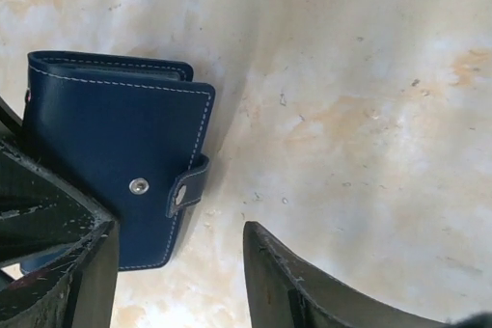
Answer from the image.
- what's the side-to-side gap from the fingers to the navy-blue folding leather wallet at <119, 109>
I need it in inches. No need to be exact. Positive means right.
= -1
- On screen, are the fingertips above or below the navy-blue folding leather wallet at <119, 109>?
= below
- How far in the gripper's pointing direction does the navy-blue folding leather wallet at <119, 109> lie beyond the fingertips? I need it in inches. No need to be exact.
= 2
